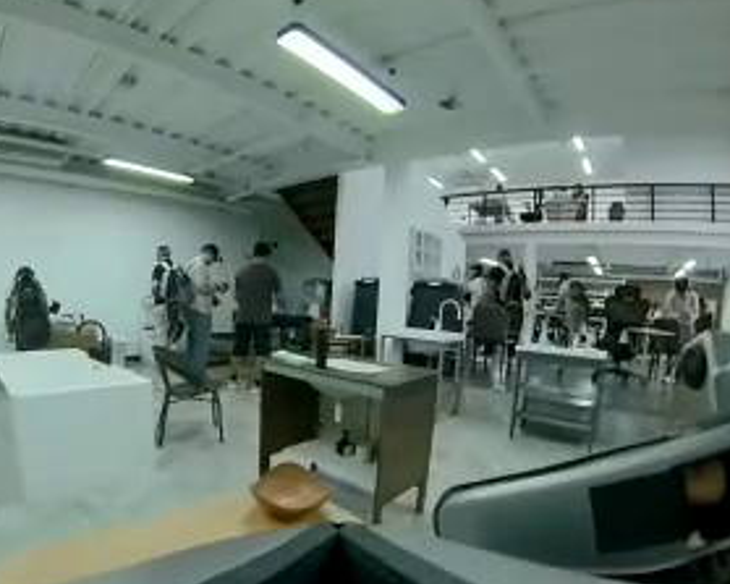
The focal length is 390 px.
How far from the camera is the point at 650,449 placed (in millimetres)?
92

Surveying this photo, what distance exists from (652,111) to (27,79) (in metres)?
5.254

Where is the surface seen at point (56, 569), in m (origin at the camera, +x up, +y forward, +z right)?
(-0.587, 0.579, -0.658)

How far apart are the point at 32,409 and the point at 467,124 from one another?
396.4 cm

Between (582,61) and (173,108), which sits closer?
(582,61)

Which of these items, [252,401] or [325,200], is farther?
[325,200]

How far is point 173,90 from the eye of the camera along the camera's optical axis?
10.292 feet

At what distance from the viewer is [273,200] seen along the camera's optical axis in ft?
17.834

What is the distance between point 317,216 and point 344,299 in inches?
48.81

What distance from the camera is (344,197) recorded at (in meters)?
4.608

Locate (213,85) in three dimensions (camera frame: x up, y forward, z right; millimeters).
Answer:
(1602, 2742, -1123)

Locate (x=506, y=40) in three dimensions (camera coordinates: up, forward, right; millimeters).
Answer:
(1640, 2334, 928)

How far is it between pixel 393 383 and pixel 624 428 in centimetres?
277.1

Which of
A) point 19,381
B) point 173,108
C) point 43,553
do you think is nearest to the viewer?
point 43,553

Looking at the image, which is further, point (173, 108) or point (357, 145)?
point (357, 145)

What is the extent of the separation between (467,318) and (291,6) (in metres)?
3.046

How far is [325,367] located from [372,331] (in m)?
2.586

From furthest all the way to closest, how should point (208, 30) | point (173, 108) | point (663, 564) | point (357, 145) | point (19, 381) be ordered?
1. point (357, 145)
2. point (173, 108)
3. point (208, 30)
4. point (19, 381)
5. point (663, 564)

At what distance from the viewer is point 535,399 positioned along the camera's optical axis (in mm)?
3184

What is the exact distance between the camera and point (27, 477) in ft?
4.527

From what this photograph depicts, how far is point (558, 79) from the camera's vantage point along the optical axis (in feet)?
9.098

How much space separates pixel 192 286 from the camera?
4014 mm

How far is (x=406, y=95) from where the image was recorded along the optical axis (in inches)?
129.39
